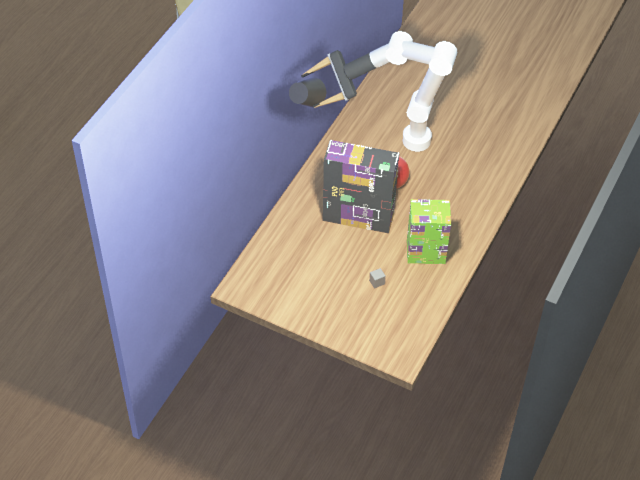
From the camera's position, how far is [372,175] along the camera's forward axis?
9.382 feet

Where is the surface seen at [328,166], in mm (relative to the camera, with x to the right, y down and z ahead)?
(19, -165, 2871)

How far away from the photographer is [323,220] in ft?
9.922

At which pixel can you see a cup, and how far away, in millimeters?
[308, 92], 3118 millimeters

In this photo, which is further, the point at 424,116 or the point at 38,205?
the point at 38,205

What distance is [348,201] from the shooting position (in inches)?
116.09

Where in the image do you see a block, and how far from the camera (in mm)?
(377, 278), 2881 mm

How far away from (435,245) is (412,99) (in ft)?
1.306

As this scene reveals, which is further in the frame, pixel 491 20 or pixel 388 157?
pixel 491 20

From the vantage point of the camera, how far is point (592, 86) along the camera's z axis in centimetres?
454.0

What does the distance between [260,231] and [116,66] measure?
1.782 metres

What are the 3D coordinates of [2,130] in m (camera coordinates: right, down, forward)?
(-1.085, -0.374, 4.378)

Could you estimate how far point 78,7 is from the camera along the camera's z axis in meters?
4.770

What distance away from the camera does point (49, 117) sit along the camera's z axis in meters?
4.418

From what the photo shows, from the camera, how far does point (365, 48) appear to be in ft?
13.754

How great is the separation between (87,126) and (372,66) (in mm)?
735

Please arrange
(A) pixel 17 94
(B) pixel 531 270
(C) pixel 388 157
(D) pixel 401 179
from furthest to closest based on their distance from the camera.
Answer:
(A) pixel 17 94 > (B) pixel 531 270 > (D) pixel 401 179 > (C) pixel 388 157

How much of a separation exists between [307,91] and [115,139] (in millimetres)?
536

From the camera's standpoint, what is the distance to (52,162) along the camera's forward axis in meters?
4.289
